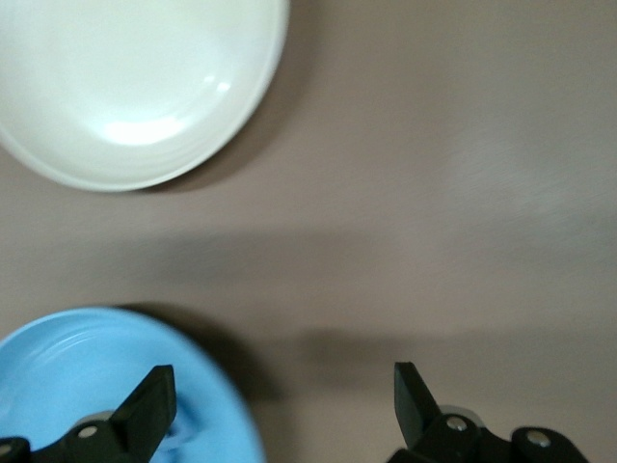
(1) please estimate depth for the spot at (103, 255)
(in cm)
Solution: 24.7 cm
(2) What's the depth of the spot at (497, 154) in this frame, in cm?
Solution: 21.0 cm
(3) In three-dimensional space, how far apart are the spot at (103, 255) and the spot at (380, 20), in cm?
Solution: 23.0 cm
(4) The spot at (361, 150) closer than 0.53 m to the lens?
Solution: yes
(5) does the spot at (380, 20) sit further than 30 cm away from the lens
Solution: no
